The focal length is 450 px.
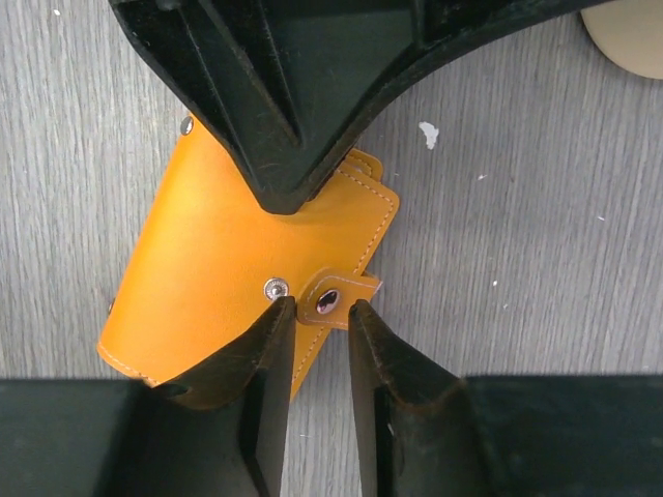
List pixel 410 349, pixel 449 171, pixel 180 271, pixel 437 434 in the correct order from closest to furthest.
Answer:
pixel 437 434, pixel 410 349, pixel 180 271, pixel 449 171

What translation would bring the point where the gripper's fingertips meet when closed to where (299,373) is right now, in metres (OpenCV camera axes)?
(-0.008, 0.027, 0.018)

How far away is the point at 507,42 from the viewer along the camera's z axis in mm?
166

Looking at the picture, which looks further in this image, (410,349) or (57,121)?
(57,121)

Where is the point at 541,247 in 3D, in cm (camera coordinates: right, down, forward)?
(8.7, 0.0, 18.6)

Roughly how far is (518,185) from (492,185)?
0.011m

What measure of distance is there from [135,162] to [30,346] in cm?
8.5

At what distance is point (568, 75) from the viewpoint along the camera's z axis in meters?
0.171

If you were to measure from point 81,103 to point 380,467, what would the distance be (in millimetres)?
155

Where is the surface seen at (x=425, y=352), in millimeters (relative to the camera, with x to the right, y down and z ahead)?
(40, 44, 191)

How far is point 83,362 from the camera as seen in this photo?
6.99 inches

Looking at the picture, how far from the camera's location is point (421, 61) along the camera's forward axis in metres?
0.082

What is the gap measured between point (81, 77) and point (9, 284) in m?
0.082

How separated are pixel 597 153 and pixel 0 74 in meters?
0.222

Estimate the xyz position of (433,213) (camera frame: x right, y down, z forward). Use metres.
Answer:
(0.040, -0.014, 0.178)

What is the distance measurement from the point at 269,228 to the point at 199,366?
0.241 ft

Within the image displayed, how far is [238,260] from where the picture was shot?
15.5 cm

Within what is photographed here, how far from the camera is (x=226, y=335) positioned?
15.9 cm

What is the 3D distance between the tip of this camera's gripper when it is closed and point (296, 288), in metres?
0.016

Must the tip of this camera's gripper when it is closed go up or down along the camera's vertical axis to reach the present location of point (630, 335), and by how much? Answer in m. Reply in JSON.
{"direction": "down", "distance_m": 0.019}

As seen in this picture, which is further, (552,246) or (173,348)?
(552,246)

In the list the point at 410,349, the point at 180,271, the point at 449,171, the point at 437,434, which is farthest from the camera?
the point at 449,171

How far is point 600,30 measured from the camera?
0.512 ft

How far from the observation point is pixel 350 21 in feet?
0.291

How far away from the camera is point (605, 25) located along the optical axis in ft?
0.499

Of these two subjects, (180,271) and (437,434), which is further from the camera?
(180,271)

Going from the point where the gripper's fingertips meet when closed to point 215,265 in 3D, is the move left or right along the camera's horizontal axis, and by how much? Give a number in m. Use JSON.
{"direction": "left", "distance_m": 0.036}
